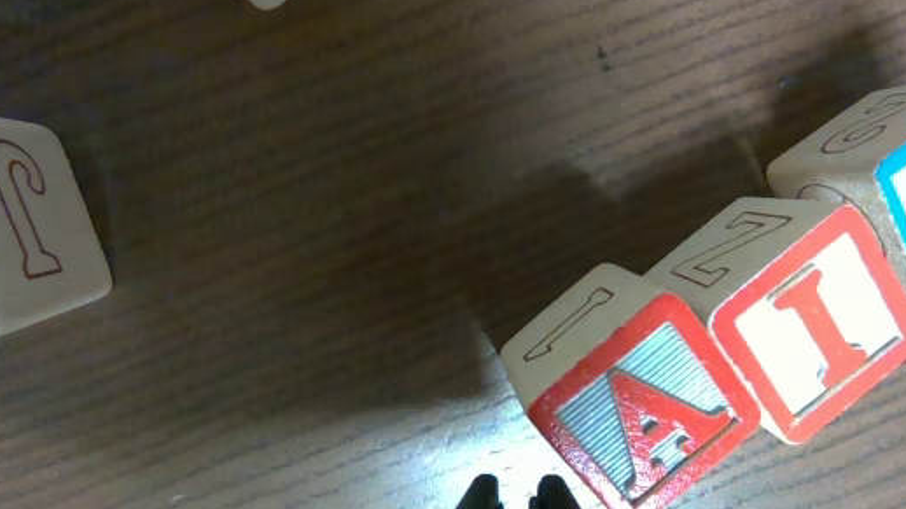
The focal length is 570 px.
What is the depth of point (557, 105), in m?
0.106
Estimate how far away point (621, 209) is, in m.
0.113
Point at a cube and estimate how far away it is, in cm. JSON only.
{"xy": [782, 277], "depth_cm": 8.8}
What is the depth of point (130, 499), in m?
0.108
